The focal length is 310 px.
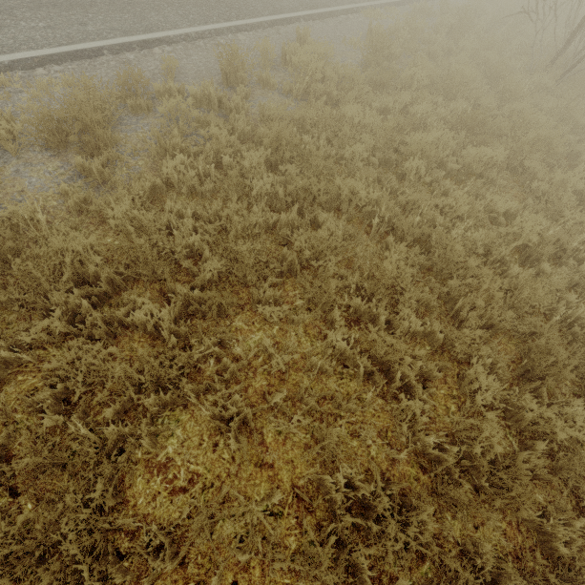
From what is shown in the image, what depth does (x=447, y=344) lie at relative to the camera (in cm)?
370

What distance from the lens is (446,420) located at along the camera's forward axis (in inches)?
122

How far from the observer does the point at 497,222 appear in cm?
510

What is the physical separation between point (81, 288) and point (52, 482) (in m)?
1.75

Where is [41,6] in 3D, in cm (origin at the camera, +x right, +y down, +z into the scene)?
(-543, -619, 659)

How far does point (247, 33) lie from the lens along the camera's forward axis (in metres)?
7.93

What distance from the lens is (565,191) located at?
5.41 metres

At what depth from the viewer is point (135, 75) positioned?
4992mm

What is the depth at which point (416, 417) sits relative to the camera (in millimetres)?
2984

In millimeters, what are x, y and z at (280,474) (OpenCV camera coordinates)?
(-112, 1647, 2760)

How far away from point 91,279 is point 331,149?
428 cm

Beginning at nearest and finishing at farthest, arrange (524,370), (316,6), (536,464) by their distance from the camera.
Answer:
(536,464)
(524,370)
(316,6)

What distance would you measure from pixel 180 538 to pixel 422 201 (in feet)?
15.8

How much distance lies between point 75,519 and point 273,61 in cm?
881

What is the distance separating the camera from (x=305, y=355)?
343 cm

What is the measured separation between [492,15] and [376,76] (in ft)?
27.3

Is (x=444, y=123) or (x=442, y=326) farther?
(x=444, y=123)

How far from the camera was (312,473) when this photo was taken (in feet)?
9.18

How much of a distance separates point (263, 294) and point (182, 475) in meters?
1.97

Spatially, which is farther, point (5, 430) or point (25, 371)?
point (25, 371)

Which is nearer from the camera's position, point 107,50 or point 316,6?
point 107,50

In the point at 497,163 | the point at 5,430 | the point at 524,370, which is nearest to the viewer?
the point at 5,430

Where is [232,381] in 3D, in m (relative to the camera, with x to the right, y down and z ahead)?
(-0.62, 0.92, 3.16)
